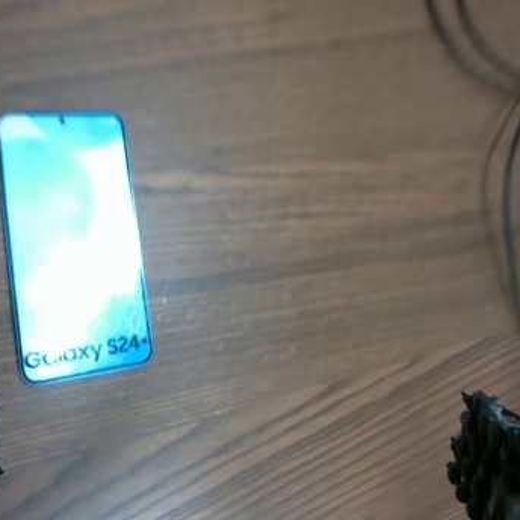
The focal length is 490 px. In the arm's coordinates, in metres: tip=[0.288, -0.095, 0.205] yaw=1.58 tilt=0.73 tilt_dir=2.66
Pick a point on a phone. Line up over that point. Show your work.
Phone: at (82, 313)
Spot straight below the gripper: (89, 362)
Offset right in the image: about -0.006 m
Offset up in the image: about 0.028 m
Image right, in the arm's axes = (cos(yaw), sin(yaw)) = (cos(1.58), sin(1.58)) = (-0.009, 1.000)
Image up, in the arm's axes = (-sin(yaw), cos(yaw)) = (-1.000, -0.009)
Move = offset right * image right + offset up * image up = -0.006 * (-0.009, 1.000) + 0.028 * (-1.000, -0.009) = (-0.028, -0.006) m
Target = tip + move = (0.288, -0.095) + (-0.028, -0.006) = (0.260, -0.101) m
Length of the move = sqrt((-0.028)^2 + (-0.006)^2) = 0.029 m
Lined up to begin with (within 0.02 m)? 0.029 >= 0.02, so no
